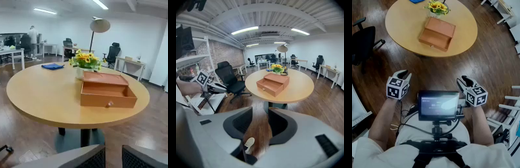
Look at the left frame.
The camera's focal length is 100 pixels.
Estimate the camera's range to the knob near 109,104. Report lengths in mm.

362 millimetres.

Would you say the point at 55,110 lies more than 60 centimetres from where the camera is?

No.

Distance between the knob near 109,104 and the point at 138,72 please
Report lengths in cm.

362.6 centimetres.

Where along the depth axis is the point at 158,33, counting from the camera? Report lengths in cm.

259.2 centimetres.

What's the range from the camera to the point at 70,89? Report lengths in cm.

50.9 centimetres.

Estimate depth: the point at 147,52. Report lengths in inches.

117.2 inches.

